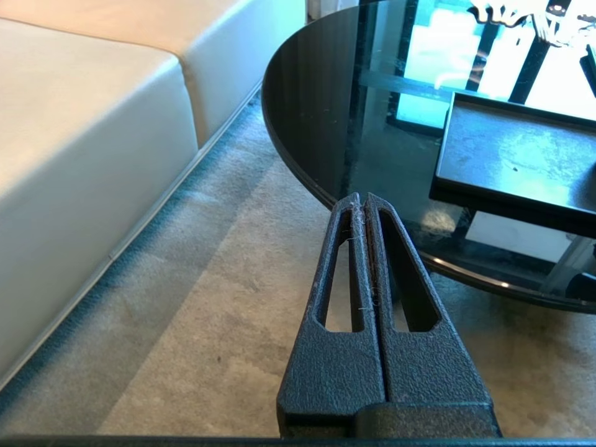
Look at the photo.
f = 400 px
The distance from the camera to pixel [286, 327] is 90.4 cm.
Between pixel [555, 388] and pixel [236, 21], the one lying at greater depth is pixel [236, 21].
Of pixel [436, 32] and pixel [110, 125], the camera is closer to pixel [110, 125].
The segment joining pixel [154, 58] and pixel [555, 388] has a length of 108.8 cm.
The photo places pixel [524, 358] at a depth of 82.9 cm.
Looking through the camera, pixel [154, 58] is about 89.4 cm away.
